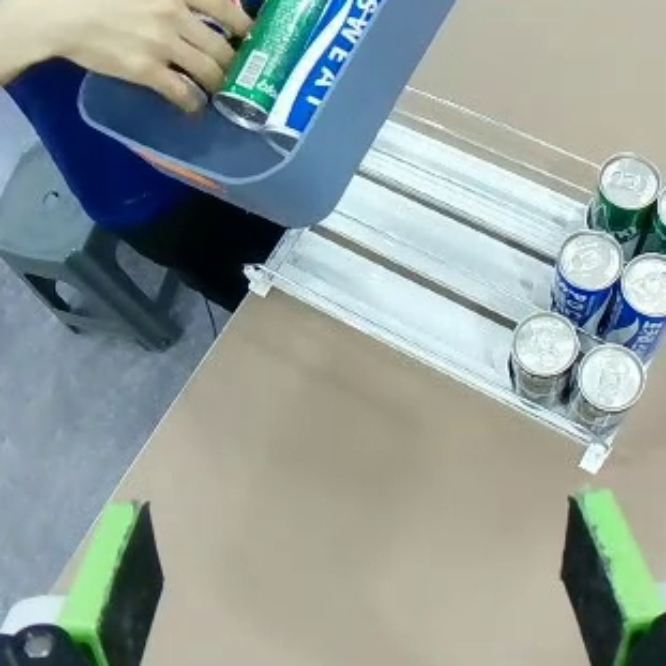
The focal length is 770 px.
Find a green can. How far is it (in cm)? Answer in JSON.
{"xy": [279, 37], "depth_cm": 53.2}
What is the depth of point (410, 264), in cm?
74.8
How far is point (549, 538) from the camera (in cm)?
63.4
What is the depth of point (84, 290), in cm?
146.8
